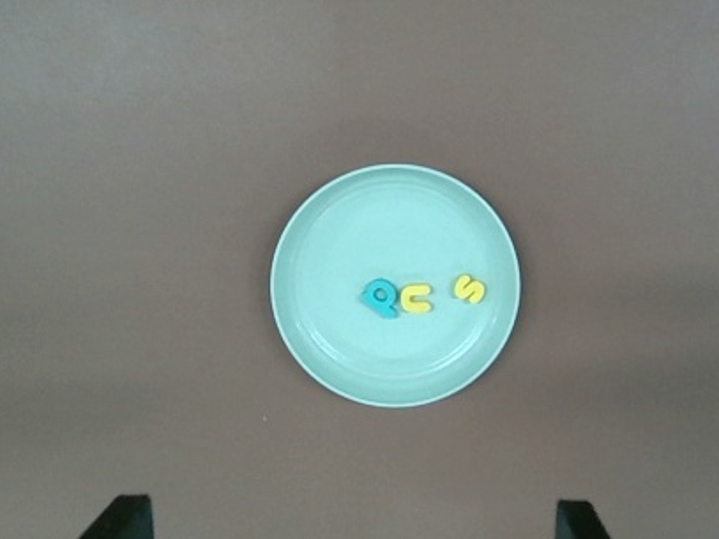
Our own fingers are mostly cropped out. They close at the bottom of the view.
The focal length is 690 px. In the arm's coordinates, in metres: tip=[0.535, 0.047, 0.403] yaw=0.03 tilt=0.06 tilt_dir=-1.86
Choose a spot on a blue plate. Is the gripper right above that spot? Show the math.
Blue plate: pixel (403, 227)
Spot straight below the gripper: (395, 256)
Gap right in the image ≈ 0.007 m
Gap up in the image ≈ 0.024 m
Image right, in the arm's axes = (cos(yaw), sin(yaw)) = (cos(0.03), sin(0.03)) = (1.000, 0.030)
Image up, in the arm's axes = (-sin(yaw), cos(yaw)) = (-0.030, 1.000)
Move = gap right × image right + gap up × image up = 0.007 × (1.000, 0.030) + 0.024 × (-0.030, 1.000) = (0.006, 0.024) m
New position = tip + move = (0.535, 0.047) + (0.006, 0.024) = (0.541, 0.071) m
Distance to move = √(0.006² + 0.024²) = 0.025 m
Lined up (within 0.02 m)? 0.025 ≥ 0.02, so no
